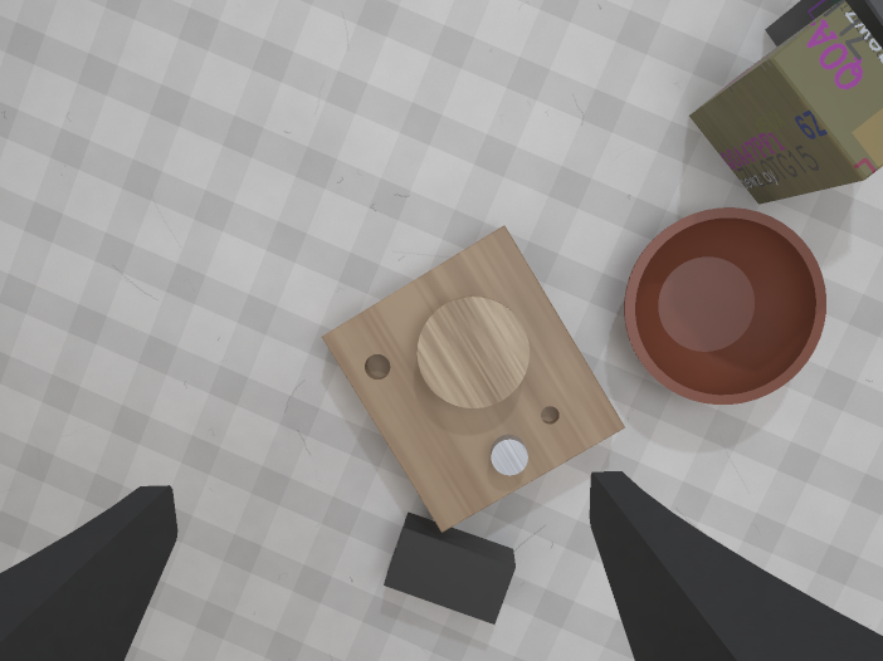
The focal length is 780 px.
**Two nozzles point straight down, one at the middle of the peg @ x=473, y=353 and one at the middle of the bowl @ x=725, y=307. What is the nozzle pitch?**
Roughly 105 mm

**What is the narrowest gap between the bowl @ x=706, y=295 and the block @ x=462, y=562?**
Roughly 101 mm

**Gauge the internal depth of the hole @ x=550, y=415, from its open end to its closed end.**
Roughly 6 mm

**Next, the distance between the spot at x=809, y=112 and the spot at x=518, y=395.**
Roughly 151 mm

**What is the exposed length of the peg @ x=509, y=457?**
Roughly 10 mm

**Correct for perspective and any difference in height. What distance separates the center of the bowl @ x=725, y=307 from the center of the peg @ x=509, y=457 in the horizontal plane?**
Roughly 108 mm

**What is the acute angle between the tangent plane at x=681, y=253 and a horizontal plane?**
Roughly 45 degrees

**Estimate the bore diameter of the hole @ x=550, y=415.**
Roughly 8 mm

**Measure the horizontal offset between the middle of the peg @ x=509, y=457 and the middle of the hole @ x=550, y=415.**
Roughly 24 mm

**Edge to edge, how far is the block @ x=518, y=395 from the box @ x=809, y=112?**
Roughly 94 mm

